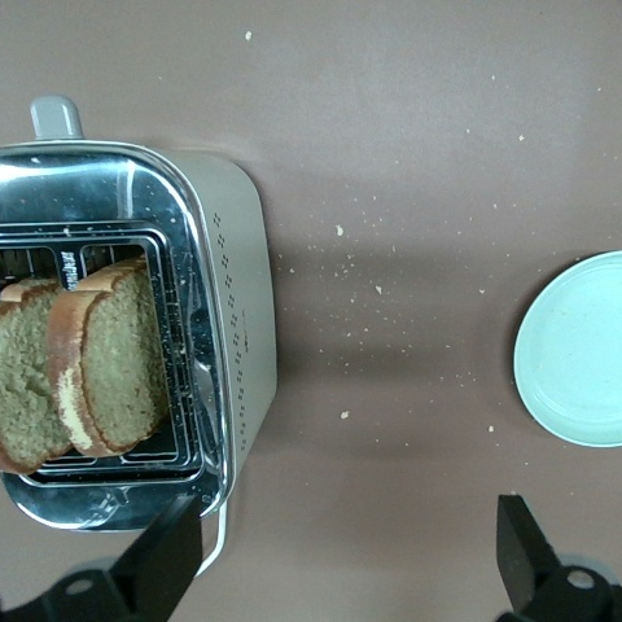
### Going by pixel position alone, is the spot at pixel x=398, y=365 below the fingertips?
no

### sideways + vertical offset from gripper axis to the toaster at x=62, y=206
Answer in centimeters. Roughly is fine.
left: 16 centimeters, up: 11 centimeters

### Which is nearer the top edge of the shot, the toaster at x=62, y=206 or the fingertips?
the toaster at x=62, y=206

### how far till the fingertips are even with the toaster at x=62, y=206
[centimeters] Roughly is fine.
approximately 12 centimeters

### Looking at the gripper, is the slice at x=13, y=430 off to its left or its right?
left

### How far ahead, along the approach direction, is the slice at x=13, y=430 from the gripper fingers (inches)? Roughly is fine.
approximately 4 inches

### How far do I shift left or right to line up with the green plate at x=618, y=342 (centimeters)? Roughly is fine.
right: 24 centimeters

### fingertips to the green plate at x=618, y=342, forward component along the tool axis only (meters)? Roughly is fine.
approximately 0.33 meters

